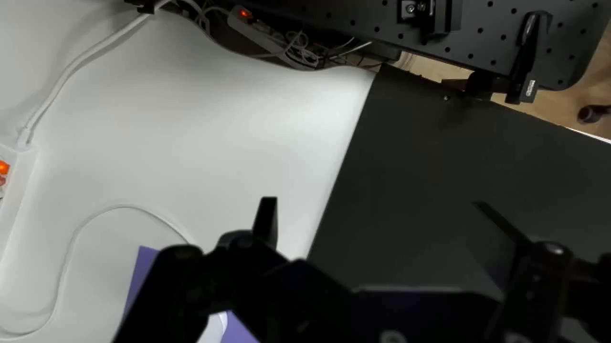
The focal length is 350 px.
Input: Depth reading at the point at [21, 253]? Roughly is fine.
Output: roughly 0.63 m
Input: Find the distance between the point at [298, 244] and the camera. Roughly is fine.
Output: roughly 0.62 m
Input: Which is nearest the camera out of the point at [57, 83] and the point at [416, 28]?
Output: the point at [416, 28]
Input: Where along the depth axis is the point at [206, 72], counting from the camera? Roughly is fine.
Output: roughly 0.55 m
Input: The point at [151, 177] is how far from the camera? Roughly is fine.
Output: roughly 0.59 m
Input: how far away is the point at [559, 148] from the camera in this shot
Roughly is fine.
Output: roughly 0.57 m
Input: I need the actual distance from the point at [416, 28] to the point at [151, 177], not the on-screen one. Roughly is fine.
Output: roughly 0.47 m
